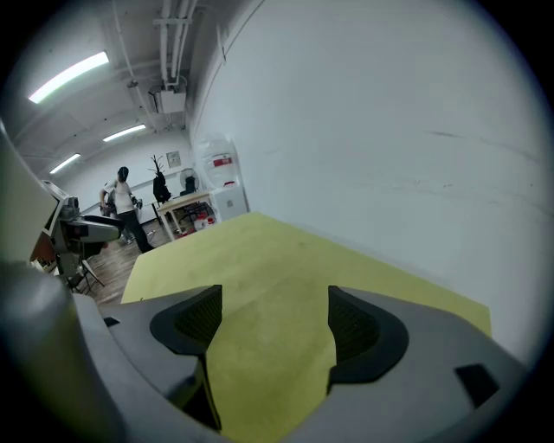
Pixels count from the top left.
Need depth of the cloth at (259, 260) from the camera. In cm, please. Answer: Maybe 32.0 cm.
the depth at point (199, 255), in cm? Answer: 36.3 cm or so.
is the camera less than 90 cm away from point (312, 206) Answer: Yes.
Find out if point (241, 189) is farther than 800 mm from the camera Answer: Yes.
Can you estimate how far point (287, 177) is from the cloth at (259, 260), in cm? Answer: About 49.7 cm.
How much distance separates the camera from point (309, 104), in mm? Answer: Looks like 408 mm.
